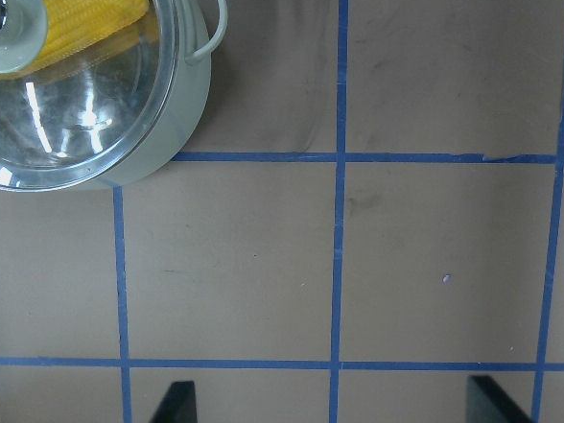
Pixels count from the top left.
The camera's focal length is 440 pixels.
Report fingertip-to-pot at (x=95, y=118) range. No need to be exact.
38 centimetres
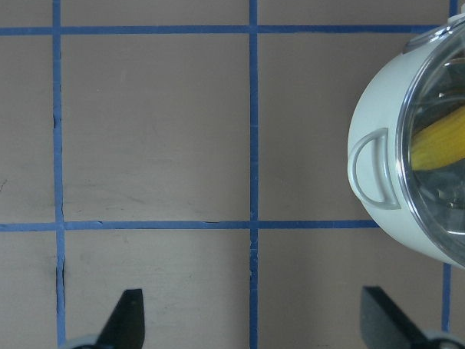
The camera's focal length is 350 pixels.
Report fingertip-to-lid at (x=431, y=118) range. No need to be exact.
32 centimetres
